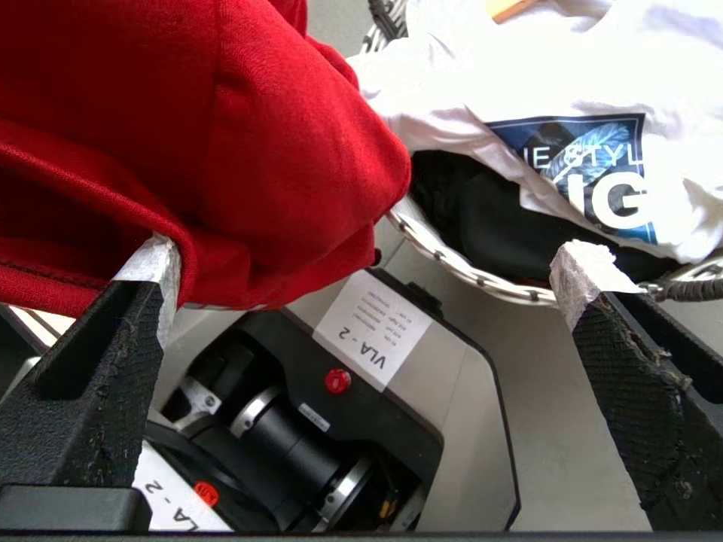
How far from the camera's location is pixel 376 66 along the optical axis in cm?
46.3

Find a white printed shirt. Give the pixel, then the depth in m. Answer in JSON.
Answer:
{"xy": [600, 113], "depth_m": 0.398}

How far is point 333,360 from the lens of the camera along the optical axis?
1.819 ft

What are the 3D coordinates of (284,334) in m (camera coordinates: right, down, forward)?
(-0.092, 0.077, 0.575)

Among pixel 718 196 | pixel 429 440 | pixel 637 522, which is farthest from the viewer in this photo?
pixel 637 522

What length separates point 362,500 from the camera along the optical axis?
1.974ft

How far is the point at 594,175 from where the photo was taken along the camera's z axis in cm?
40.0

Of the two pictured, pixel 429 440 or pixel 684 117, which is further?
pixel 429 440

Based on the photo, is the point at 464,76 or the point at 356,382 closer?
the point at 464,76

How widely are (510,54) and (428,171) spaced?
129mm

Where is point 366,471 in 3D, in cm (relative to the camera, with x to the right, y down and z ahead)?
(0.6, 24.9, 59.6)

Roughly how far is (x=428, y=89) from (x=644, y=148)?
0.184 metres

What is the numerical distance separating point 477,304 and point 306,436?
323 mm

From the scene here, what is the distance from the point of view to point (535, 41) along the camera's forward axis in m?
0.439

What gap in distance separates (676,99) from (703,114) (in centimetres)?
2.1

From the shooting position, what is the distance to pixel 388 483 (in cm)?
61.6

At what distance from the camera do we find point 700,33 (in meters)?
0.387

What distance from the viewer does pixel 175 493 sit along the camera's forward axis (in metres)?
0.348
